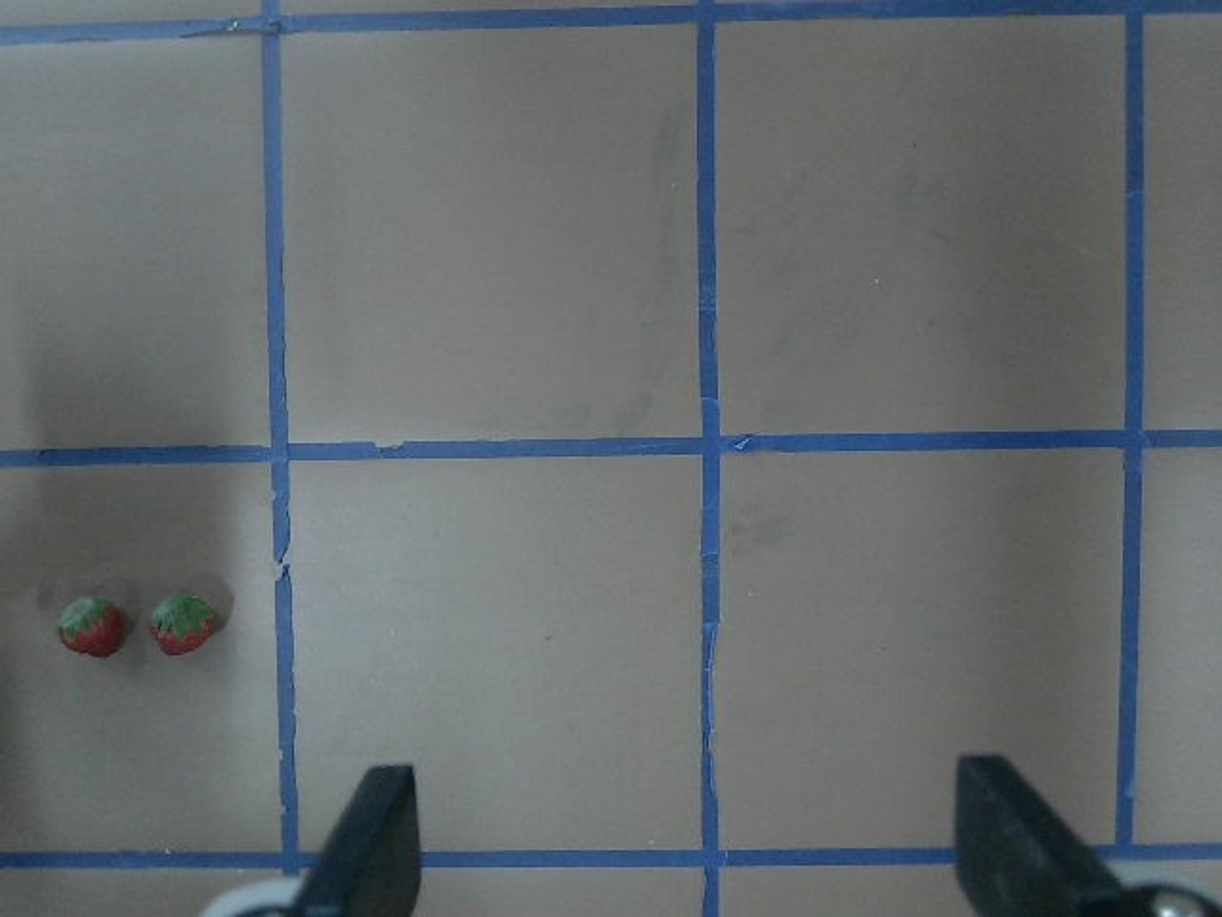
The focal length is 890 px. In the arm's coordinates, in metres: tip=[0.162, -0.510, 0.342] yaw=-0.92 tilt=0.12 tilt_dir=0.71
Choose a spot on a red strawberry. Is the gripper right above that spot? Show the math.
Red strawberry: pixel (90, 629)
Going straight down, the gripper lands at: (648, 572)
Offset right in the image ≈ -0.304 m
Offset up in the image ≈ -0.023 m
Image right, in the arm's axes = (cos(yaw), sin(yaw)) = (cos(-0.92), sin(-0.92)) = (0.606, -0.796)
Image up, in the arm's axes = (-sin(yaw), cos(yaw)) = (0.796, 0.606)
Move = offset right × image right + offset up × image up = -0.304 × (0.606, -0.796) + (-0.023) × (0.796, 0.606) = (-0.203, 0.228) m
Target = tip + move = (0.162, -0.510) + (-0.203, 0.228) = (-0.041, -0.282) m
Distance to move = √((-0.203)² + 0.228²) = 0.305 m
Lined up (within 0.02 m)? 0.305 ≥ 0.02, so no
